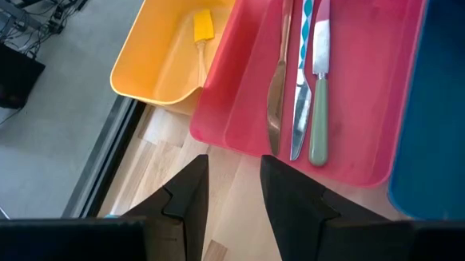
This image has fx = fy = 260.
### In this wrist-cam shot, is the pink tray seen at (369,79) right of the fingers? Reply YES or NO.
YES

### Moving forward 10 cm along where it's aimed, does the hand stay short of the pink tray seen at (369,79)? Reply YES or NO.
YES

